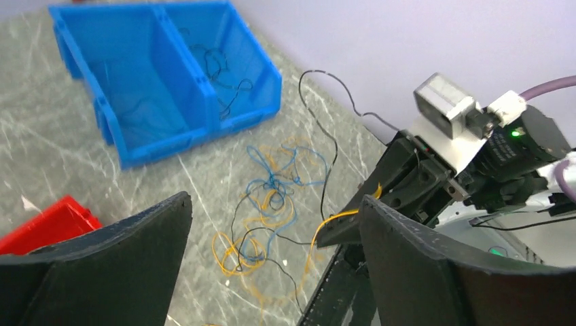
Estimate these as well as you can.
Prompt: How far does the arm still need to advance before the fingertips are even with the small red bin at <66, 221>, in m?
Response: 0.096 meters

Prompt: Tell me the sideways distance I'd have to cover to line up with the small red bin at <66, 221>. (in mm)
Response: 278 millimeters left

